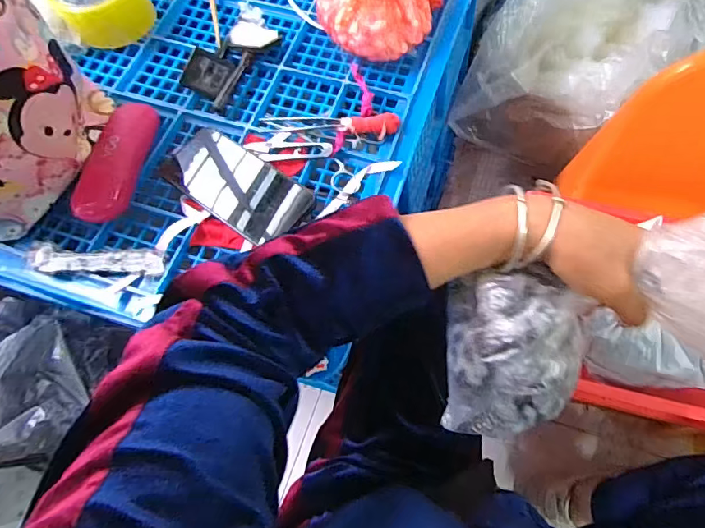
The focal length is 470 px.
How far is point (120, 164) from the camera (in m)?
0.491
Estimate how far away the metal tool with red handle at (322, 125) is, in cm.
53.9
